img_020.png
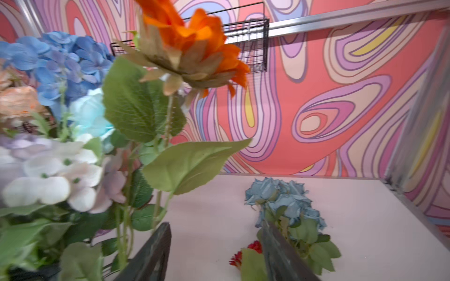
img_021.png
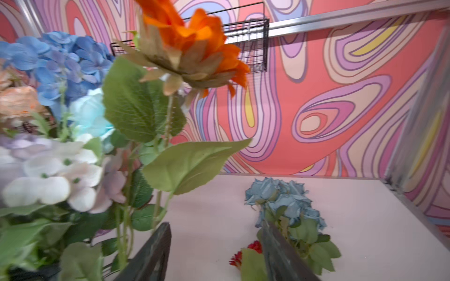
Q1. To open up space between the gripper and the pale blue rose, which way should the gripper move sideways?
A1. right

